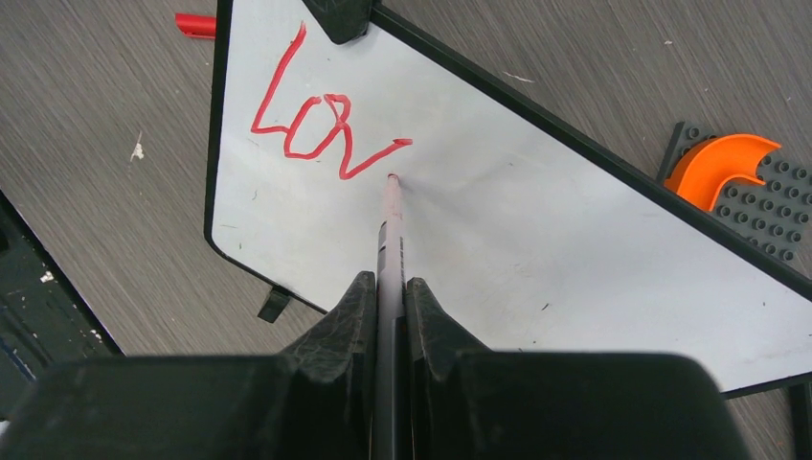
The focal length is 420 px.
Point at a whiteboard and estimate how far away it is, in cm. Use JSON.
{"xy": [559, 264], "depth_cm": 18.6}
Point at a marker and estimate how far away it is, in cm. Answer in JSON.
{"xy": [390, 407], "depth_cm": 9.1}
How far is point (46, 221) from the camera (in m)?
0.307
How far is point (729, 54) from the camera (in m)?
0.326
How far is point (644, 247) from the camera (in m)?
0.165
